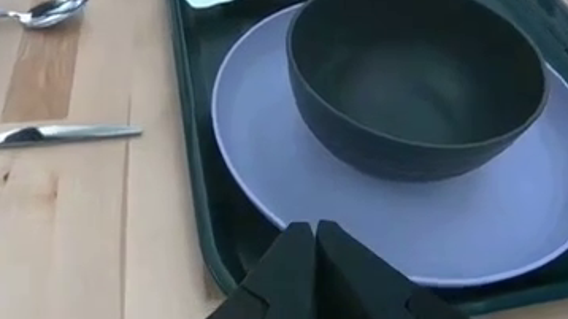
(1) I'd like the distance from the camera to the spot at pixel <59, 226>.
Solution: 0.300 metres
(2) Where along the depth axis is the spot at pixel <451, 86>, counting from the camera?
Solution: 0.348 metres
(3) Check if the spot at pixel <148, 57> is closer to camera than the spot at pixel <548, 308>. (Y/N)
Solution: N
(4) Estimate how far from the lens the spot at pixel <107, 153> is.
Solution: 0.339 metres
(5) How far from the camera would you say the spot at pixel <359, 59> is?
Solution: 0.356 metres
